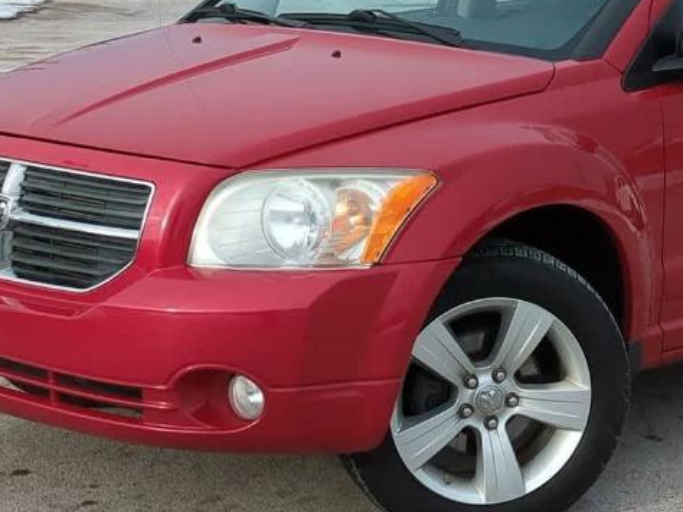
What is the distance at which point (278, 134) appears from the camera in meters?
3.60

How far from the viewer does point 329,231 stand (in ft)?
11.5

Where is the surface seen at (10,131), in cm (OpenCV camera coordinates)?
(-80, -30, 388)

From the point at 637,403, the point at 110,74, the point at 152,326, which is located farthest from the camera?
the point at 637,403

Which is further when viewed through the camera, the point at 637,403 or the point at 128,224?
the point at 637,403

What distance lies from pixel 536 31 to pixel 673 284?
0.79 meters

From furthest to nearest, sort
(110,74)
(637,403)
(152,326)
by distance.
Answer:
(637,403)
(110,74)
(152,326)

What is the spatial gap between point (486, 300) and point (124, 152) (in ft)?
2.99

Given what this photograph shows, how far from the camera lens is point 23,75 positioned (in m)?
4.37

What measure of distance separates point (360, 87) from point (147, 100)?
528 mm

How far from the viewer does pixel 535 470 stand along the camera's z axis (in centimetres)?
394

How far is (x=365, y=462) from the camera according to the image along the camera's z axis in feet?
12.3

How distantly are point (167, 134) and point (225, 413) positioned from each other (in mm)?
656

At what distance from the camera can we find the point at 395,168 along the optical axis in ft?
11.7

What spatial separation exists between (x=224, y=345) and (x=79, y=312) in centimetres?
36

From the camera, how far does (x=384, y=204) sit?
140 inches

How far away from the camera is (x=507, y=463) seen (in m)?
3.87

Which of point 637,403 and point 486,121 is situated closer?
point 486,121

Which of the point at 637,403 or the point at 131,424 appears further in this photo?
the point at 637,403

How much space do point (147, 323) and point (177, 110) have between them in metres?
0.60

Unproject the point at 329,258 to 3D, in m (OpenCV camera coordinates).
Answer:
(-0.03, 0.01, 3.51)

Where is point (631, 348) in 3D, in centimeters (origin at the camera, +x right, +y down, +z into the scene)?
(78, 25, 418)

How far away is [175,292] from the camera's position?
3478 millimetres
